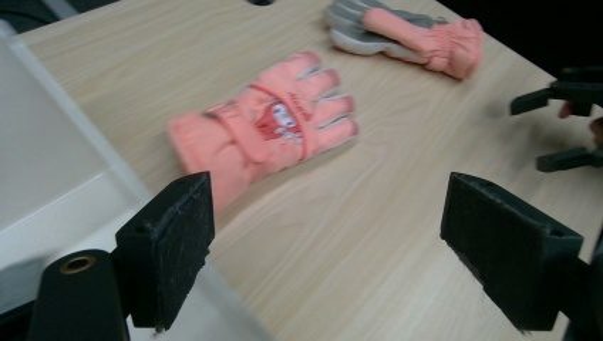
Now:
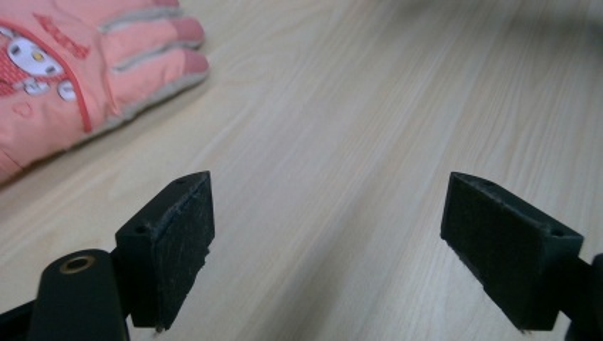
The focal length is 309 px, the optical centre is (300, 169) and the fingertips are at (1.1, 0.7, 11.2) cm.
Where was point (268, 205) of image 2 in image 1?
[388, 225]
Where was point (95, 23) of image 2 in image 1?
[311, 99]
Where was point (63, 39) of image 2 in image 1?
[300, 108]
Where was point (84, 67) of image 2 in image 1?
[307, 125]
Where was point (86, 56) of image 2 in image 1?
[308, 119]
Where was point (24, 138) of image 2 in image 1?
[281, 161]
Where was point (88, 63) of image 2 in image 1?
[309, 123]
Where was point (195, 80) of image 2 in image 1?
[352, 138]
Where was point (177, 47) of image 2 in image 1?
[346, 117]
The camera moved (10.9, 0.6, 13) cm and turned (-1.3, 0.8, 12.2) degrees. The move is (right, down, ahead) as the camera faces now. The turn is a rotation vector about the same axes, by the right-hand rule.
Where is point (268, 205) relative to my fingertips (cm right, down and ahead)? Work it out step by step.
Same point in image 1: (388, 225)
Lens distortion: small
Without the rotation = (388, 225) rotated by (1.3, -0.8, -12.2) degrees = (392, 198)
Shift in x = 392 - 268 = 124 px
Pixels from centre = 392 - 300 = 92 px
Depth = (focal length · move right - pixels from centre · move ahead) / shift = (309 · 10.9 - 92 · 13) / 124 = (3368.1 - 1196) / 124 = 2172.1 / 124 = 17.5 cm
Right of the camera = (x - centre x) · depth / focal length = (268 - 300) · 17.5 / 309 = -1.8 cm
Down from the camera = (y - centre y) · depth / focal length = (205 - 169) · 17.5 / 309 = 2.0 cm
Offset = (right, down, depth) - fingertips = (-1.8, 2.0, 17.5) - (1.1, 0.7, 11.2) = (-2.9, 1.3, 6.3) cm
Between the fingers? no
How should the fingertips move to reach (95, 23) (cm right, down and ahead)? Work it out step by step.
Same point in image 1: (311, 99)
Lens distortion: small
Without the rotation = (311, 99) rotated by (1.3, -0.8, -12.2) degrees = (291, 91)
Shift in x = 291 - 95 = 196 px
Pixels from centre = 291 - 300 = -9 px
Depth = (focal length · move right - pixels from centre · move ahead) / shift = (309 · 10.9 - (-9) · 13) / 196 = (3368.1 - (-117)) / 196 = 3485.1 / 196 = 17.8 cm
Right of the camera ≈ -11.9 cm
Down from the camera ≈ -8.6 cm
Offset = (right, down, depth) - fingertips = (-11.9, -8.6, 17.8) - (1.1, 0.7, 11.2) = (-13.0, -9.3, 6.6) cm
Between the fingers? no
